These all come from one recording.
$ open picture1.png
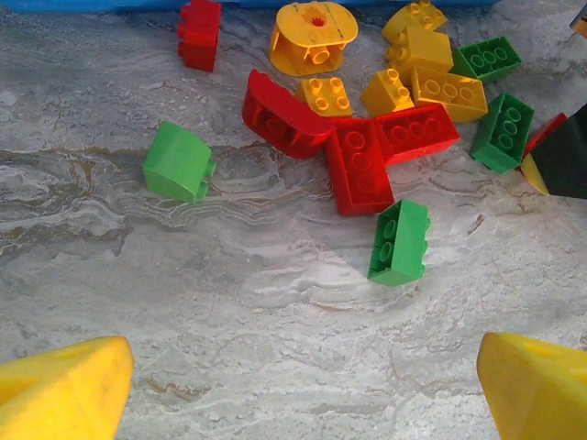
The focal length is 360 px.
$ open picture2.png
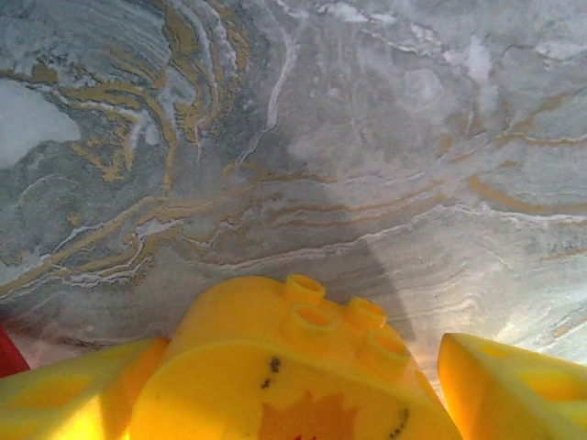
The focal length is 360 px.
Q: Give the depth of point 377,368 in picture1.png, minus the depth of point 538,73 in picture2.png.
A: 136 millimeters
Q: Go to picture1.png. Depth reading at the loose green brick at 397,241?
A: roughly 215 millimeters
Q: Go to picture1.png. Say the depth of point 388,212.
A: roughly 241 millimeters
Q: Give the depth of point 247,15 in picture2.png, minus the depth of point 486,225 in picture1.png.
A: -200 millimeters
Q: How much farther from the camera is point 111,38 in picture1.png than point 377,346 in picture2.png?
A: 174 millimeters
